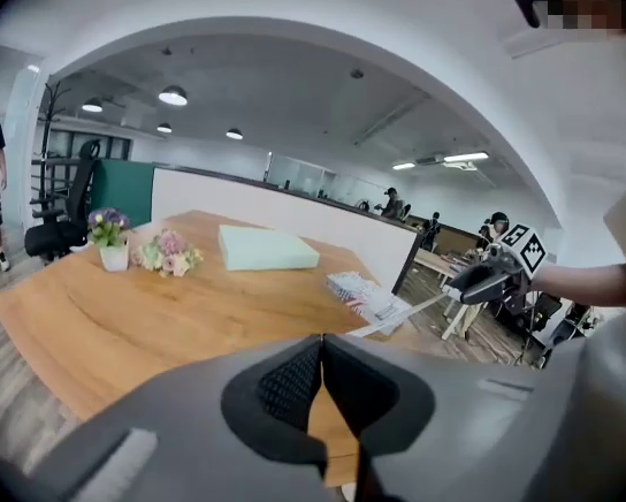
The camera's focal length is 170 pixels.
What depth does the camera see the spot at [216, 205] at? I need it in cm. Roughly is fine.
95
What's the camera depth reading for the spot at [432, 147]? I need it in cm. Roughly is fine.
372
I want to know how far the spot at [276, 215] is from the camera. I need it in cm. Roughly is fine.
100
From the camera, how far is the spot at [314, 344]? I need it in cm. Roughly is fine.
9
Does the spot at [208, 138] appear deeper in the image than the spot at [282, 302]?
yep
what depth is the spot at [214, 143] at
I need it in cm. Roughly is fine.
508
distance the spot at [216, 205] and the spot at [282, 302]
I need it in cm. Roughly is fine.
83
